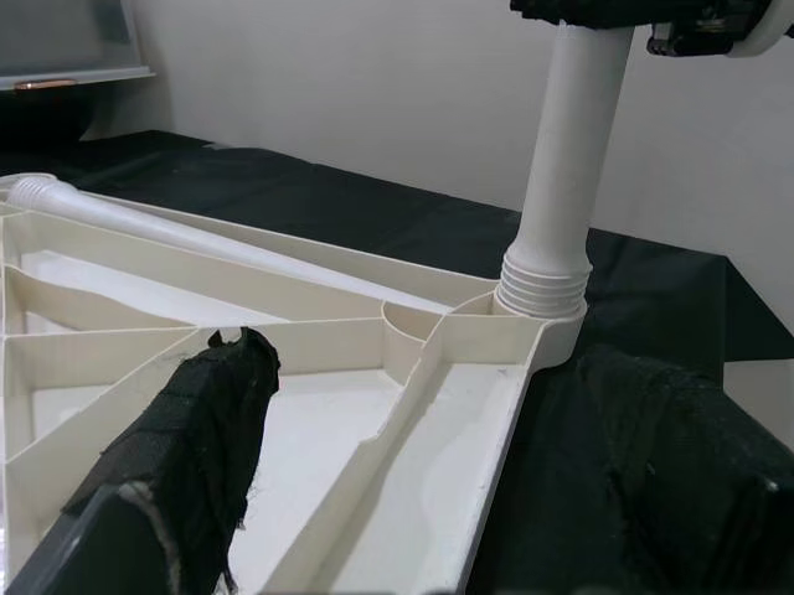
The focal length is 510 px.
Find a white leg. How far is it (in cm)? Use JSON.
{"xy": [547, 267], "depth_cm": 31.8}
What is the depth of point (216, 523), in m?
0.07
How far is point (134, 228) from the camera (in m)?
0.41
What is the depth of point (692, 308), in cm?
42.3
